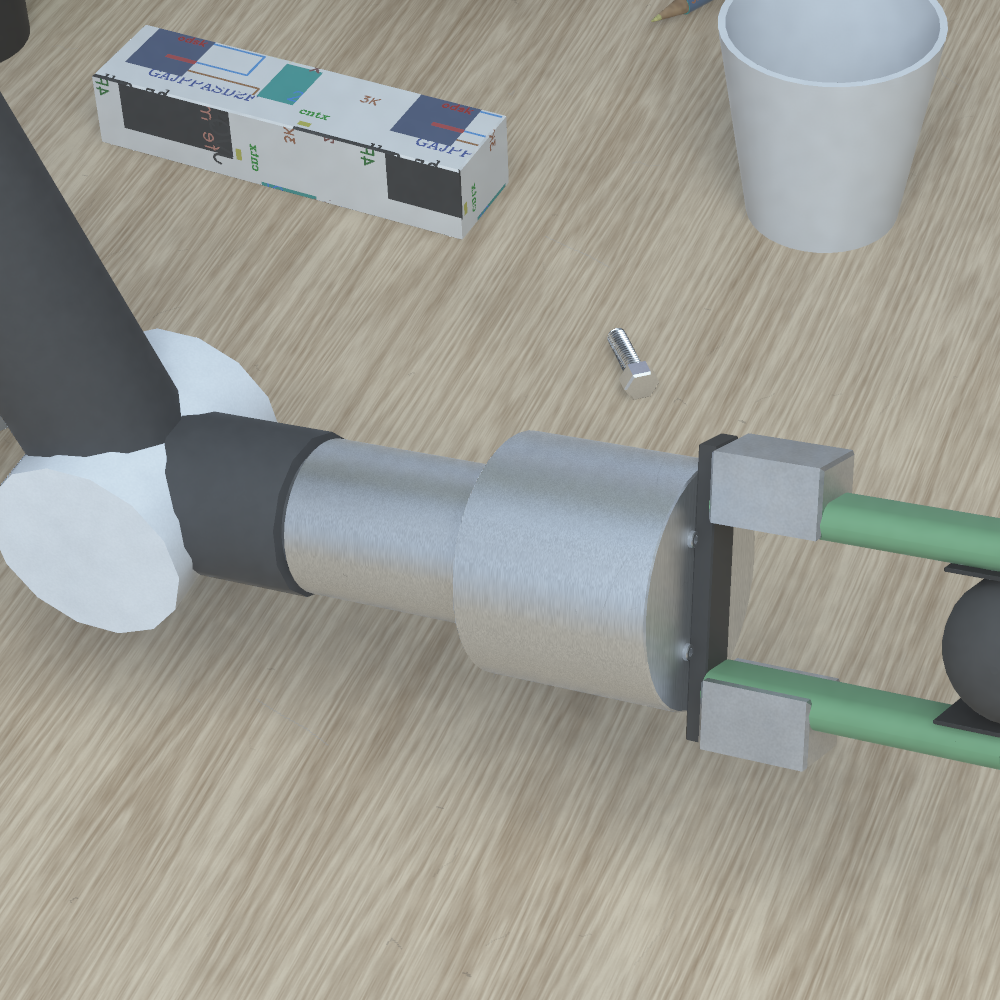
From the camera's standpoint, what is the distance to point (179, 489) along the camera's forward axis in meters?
0.859

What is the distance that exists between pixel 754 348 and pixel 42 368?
35.0cm

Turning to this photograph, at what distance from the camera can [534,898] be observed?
88.8 cm

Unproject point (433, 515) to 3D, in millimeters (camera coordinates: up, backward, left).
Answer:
(-5, -819, 20)

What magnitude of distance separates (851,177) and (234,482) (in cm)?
35.6

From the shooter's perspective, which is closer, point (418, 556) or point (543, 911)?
point (418, 556)

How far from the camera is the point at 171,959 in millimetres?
874

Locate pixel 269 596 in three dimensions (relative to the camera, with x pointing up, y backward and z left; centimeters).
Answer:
(-3.5, -99.5, 8.3)

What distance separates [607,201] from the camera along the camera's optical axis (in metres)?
1.164

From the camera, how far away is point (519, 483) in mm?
798

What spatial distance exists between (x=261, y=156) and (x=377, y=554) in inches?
15.09

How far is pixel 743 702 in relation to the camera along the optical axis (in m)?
0.792

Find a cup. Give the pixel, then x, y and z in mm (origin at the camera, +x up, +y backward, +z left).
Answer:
(822, 134), at (143, -1083, -126)

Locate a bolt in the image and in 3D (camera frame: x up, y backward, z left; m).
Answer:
(632, 366), at (0.051, -1.064, -0.051)

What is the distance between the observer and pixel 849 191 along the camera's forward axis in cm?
110.7

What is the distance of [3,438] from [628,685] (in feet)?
1.195

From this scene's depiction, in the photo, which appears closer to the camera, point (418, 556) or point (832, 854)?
point (418, 556)

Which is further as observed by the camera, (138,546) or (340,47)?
(340,47)

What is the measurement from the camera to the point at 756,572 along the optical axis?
0.996 metres
